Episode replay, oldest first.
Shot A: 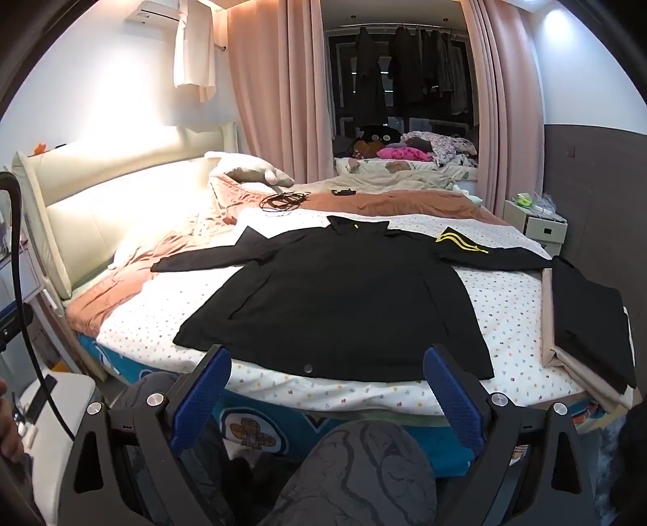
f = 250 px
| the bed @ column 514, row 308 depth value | 453mm. |
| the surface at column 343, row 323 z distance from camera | 467mm. |
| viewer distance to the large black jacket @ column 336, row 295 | 551mm. |
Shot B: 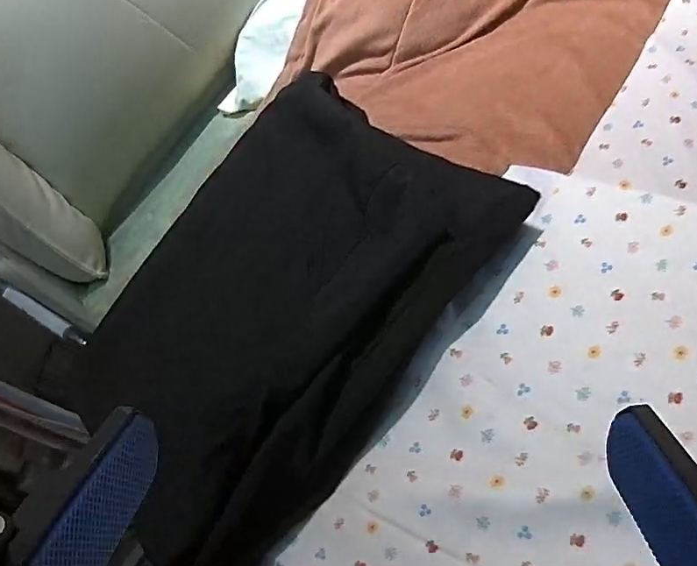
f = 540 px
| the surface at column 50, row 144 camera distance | 601mm. |
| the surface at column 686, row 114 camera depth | 270mm. |
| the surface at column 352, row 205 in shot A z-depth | 1129mm. |
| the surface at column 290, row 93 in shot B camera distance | 435mm. |
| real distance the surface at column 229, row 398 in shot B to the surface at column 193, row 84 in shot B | 531mm. |
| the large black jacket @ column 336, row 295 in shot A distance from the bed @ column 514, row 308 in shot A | 425mm. |
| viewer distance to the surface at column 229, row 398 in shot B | 300mm. |
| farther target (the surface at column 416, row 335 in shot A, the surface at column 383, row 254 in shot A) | The surface at column 383, row 254 in shot A. |
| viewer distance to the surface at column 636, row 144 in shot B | 282mm. |
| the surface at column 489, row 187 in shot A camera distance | 1541mm. |
